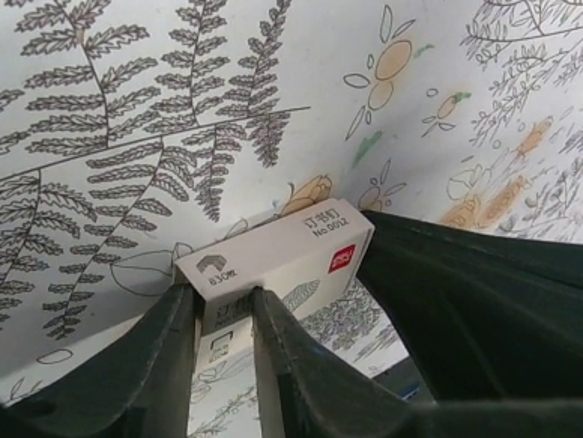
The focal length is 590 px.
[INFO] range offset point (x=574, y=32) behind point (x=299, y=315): 4 centimetres.
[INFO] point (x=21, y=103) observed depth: 9 centimetres.
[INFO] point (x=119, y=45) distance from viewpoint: 10 centimetres.
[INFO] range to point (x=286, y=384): 8 centimetres.
